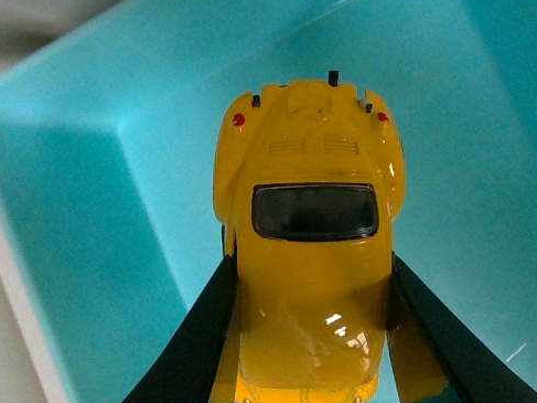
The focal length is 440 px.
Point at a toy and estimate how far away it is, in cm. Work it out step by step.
Pixel: (310, 262)
Edges: (225, 245), (392, 247)
Apparent size = √((392 - 225)² + (247 - 245)²) = 167 px
True size ≈ 3.4 cm
Depth = focal length · true size / apparent size = 440 · 3.4 / 167 = 9.0 cm
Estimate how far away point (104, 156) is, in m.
0.273
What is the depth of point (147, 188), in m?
0.292
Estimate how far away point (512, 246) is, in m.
0.237
